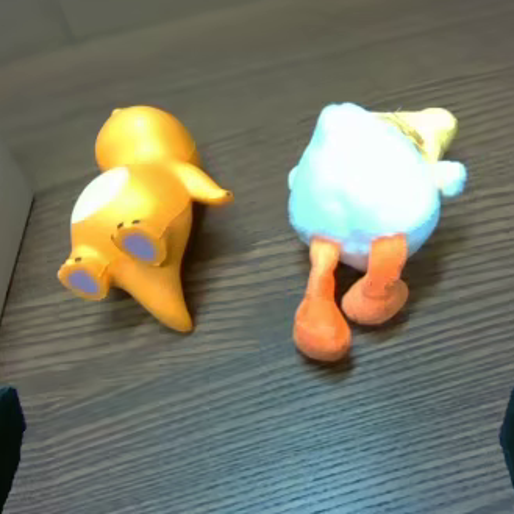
| the orange toy located at 133,217 horizontal side vs hand | left |
| approach-axis distance from fingertips to the orange toy located at 133,217 (centimetres) | 15.3 |
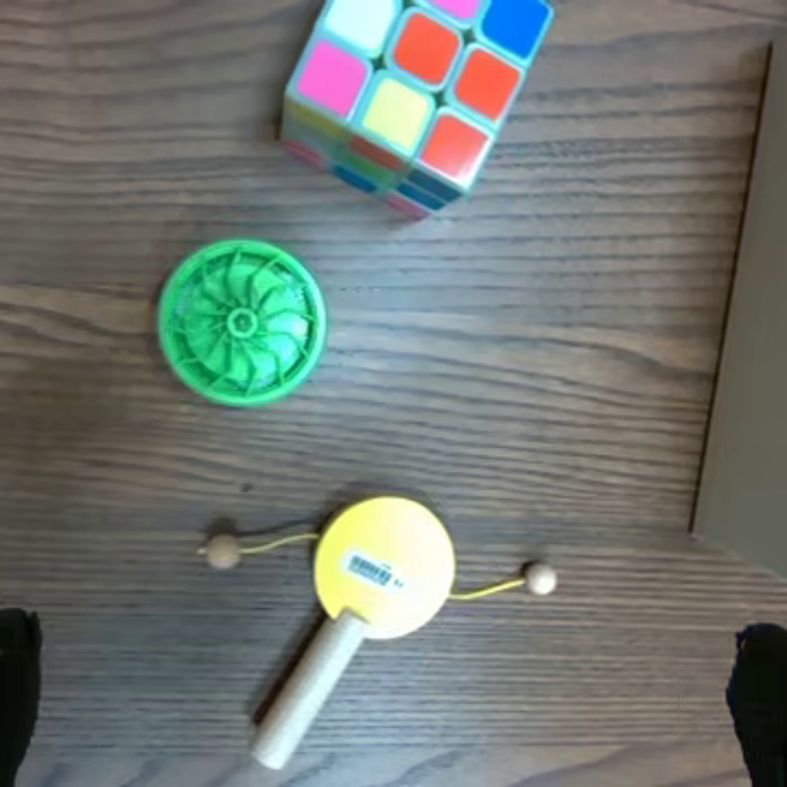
| the green ribbed disc located at 243,322 horizontal side vs hand | left |
| approach-axis distance from fingertips to the green ribbed disc located at 243,322 (centimetres) | 13.3 |
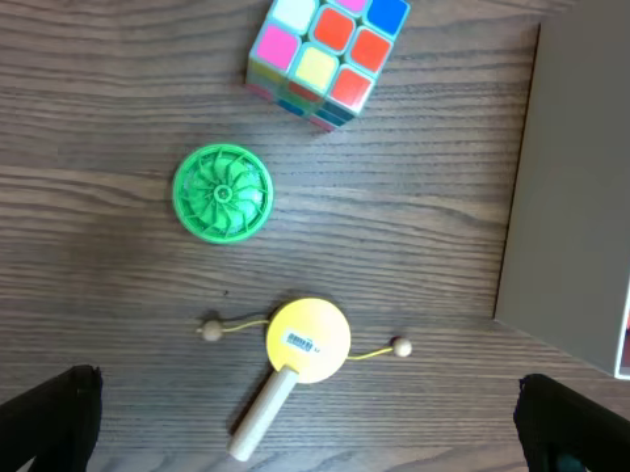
| the wooden handle located at 265,413 horizontal side vs hand | left |
| approach-axis distance from fingertips to the colourful puzzle cube located at 328,53 (centimetres) | 13.2 |
